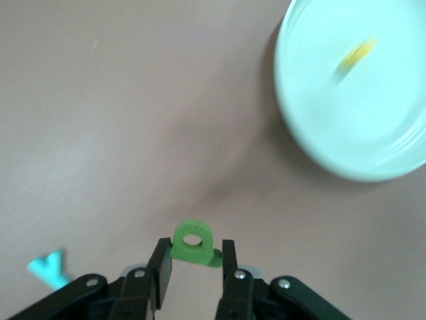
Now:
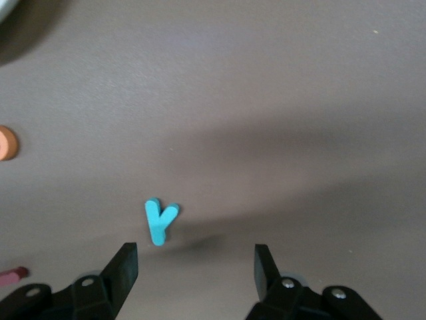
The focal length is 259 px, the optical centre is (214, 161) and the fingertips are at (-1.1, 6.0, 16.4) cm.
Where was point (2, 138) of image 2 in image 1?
out of view
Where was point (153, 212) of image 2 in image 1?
[38, 268]
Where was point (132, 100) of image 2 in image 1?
out of view
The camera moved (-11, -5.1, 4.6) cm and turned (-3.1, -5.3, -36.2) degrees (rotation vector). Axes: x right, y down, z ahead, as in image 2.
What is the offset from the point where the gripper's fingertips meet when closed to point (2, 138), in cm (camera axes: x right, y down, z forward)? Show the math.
Match in image 1: out of view, so can't triangulate
Depth ~ 17.4 cm
Right of the camera ~ -14.5 cm
Down from the camera ~ -1.5 cm
From the fingertips = (right, down, depth) - fingertips = (-14.5, -1.5, 17.4) - (-1.1, 6.0, 16.4) = (-13.4, -7.5, 1.0) cm
If I closed now, would that point be between the fingertips? no
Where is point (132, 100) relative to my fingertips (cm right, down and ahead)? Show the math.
Match in image 1: out of view, so can't triangulate
Depth ~ 17.7 cm
Right of the camera = (x - centre x) * depth / focal length = (132 - 214) * 17.7 / 259 = -5.6 cm
Down from the camera = (y - centre y) * depth / focal length = (100 - 161) * 17.7 / 259 = -4.2 cm
From the fingertips = (right, down, depth) - fingertips = (-5.6, -4.2, 17.7) - (-1.1, 6.0, 16.4) = (-4.5, -10.2, 1.3) cm
If I closed now, would that point be between the fingertips? no
